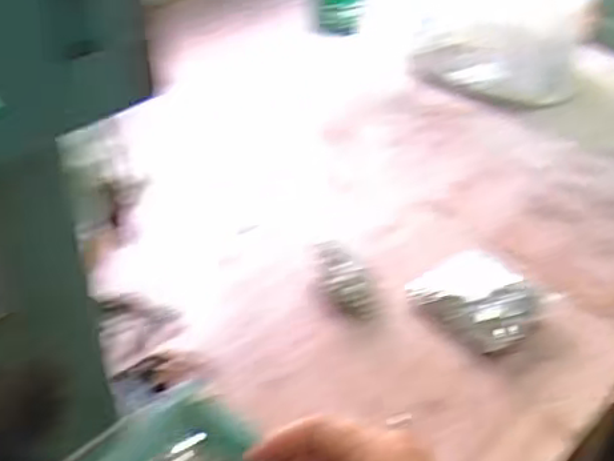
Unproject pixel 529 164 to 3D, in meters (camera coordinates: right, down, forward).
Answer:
(0.240, -0.071, 0.802)

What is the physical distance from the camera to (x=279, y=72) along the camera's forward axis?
1050mm

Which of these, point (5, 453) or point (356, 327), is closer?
point (5, 453)

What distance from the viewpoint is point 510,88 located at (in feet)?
2.89

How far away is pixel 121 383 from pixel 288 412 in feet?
0.39

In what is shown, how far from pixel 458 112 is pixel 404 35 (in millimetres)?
177

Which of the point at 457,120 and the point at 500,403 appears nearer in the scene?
the point at 500,403

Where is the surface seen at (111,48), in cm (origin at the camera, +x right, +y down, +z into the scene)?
(-6.9, -6.5, 28.2)

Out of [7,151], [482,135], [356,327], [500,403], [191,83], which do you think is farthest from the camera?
[191,83]

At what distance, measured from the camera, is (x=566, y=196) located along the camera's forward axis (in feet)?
2.52

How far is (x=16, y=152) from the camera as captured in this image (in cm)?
26.3

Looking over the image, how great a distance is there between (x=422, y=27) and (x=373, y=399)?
576mm

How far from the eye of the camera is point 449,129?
862 millimetres

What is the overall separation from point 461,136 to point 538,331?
0.30 m

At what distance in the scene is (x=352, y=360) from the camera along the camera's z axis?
613 mm

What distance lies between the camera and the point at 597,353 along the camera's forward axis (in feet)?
1.95

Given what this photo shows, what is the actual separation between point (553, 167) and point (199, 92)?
0.48 m

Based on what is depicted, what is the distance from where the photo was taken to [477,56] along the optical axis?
0.90 meters

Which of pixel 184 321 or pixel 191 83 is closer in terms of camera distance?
pixel 184 321

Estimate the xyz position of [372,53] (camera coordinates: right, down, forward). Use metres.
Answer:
(0.088, -0.239, 1.023)

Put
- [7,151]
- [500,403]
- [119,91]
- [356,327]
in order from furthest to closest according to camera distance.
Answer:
[356,327]
[500,403]
[119,91]
[7,151]

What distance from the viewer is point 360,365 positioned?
1.999 feet

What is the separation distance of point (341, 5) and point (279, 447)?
23.94 inches
